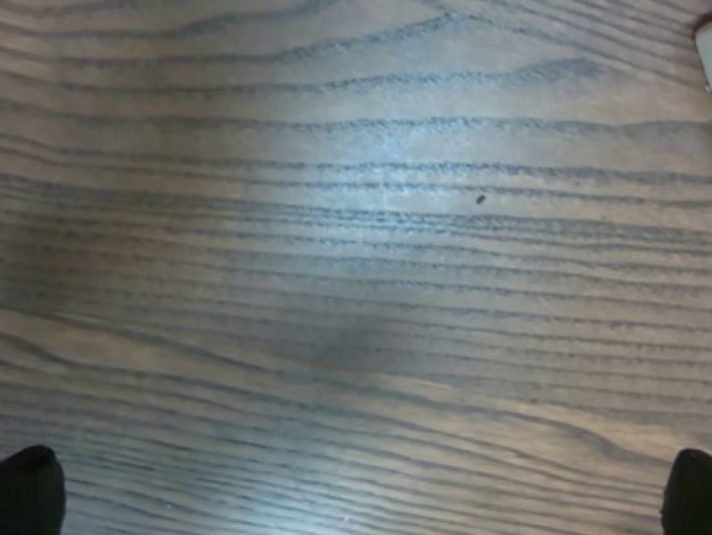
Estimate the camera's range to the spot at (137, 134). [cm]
About 17.4cm from the camera.
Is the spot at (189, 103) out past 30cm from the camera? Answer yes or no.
no
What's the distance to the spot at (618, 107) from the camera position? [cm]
I'd say 19.8cm.
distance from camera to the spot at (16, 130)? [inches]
Somewhere near 6.6in.
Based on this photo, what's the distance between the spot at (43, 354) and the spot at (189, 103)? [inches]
Straight line: 3.5in.
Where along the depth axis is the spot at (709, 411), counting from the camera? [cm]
Depth: 22.2cm.
